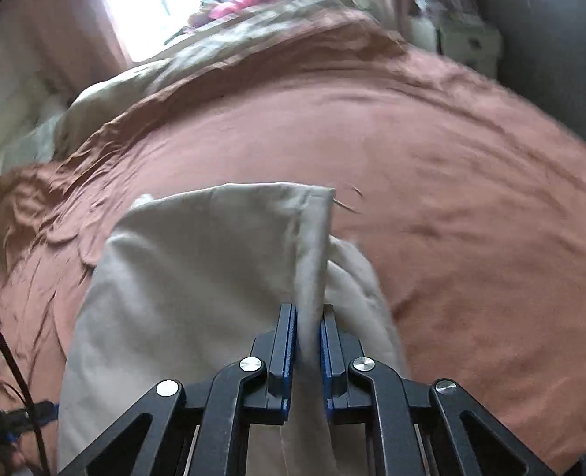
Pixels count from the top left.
Give a pixel on a white bedside cabinet, and its distance along the optical axis in cm. Write 'n/a' for anything that's not in the picture.
x=467, y=42, 89.6 centimetres
the depth at pixel x=315, y=136? (in cm)
about 40.6 centimetres
